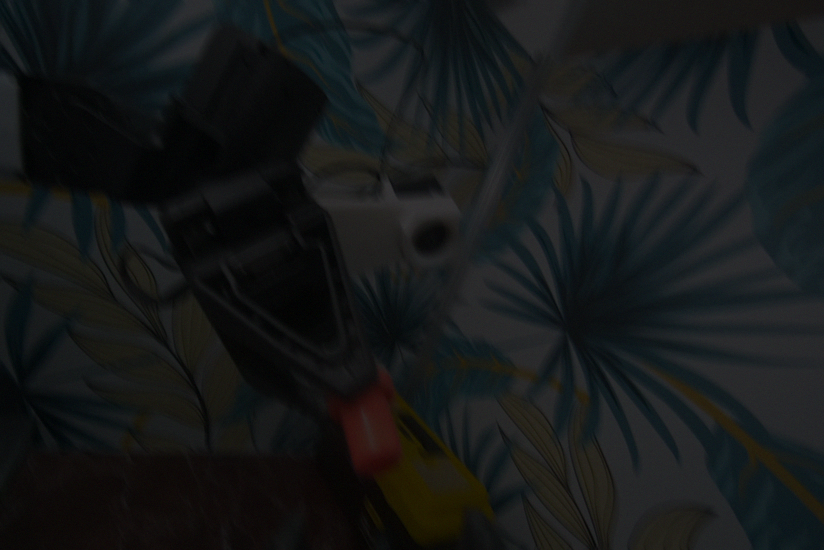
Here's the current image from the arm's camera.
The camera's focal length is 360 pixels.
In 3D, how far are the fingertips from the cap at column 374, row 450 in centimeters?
Around 3.0 cm, I'd say.
